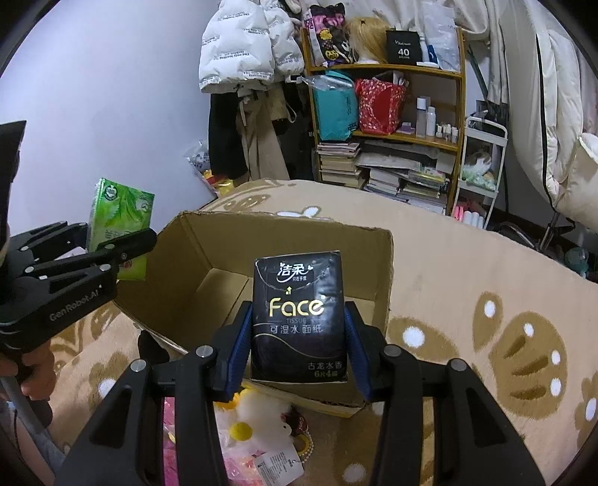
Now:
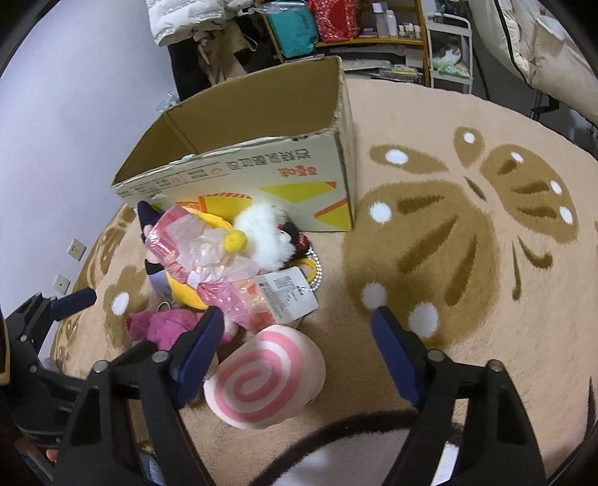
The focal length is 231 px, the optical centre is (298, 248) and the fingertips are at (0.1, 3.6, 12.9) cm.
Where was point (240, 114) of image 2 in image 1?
[264, 251]
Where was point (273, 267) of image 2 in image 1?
[271, 448]
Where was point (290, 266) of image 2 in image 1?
[285, 445]
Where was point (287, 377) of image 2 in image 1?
out of view
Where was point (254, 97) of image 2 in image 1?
[284, 242]
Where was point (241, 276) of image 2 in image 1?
[242, 454]
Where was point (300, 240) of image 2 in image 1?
[299, 427]
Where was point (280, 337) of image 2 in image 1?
out of view
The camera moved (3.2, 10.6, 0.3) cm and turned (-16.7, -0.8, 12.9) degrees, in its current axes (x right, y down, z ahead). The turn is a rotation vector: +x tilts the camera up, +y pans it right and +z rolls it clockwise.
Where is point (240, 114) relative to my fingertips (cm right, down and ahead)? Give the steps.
Same point in image 1: (264, 251)
Lens distortion: too large to triangulate
Estimated depth ≈ 25.1 cm
Right of the camera ≈ -7.5 cm
Down from the camera ≈ -16.9 cm
Offset = (right, down, depth) - fingertips = (-7.5, -16.9, 25.1) - (0.1, 3.6, 12.9) = (-7.6, -20.5, 12.2) cm
Is that point where the fingertips would close? no
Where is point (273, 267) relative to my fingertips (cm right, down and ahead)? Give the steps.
Same point in image 1: (271, 448)
Lens distortion: too large to triangulate
Estimated depth ≈ 17.1 cm
Right of the camera = (x - centre x) × depth / focal length = (273 - 298) × 17.1 / 231 = -1.9 cm
Down from the camera = (y - centre y) × depth / focal length = (267 - 248) × 17.1 / 231 = 1.4 cm
Offset = (right, down, depth) - fingertips = (-1.9, 1.4, 17.1) - (0.1, 3.6, 12.9) = (-2.0, -2.2, 4.2) cm
Is that point where the fingertips would close? no
